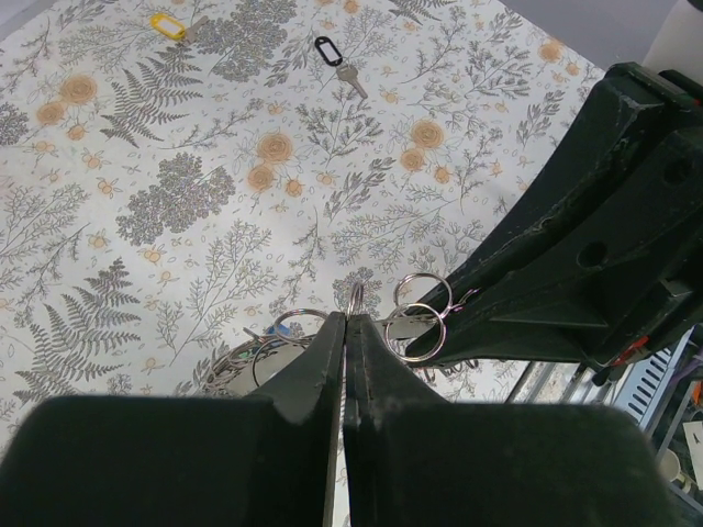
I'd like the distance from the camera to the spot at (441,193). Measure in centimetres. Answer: 49.5
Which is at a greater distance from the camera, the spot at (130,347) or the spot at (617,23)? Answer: spot at (617,23)
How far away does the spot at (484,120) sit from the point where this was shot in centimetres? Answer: 53.0
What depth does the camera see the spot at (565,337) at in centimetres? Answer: 18.1
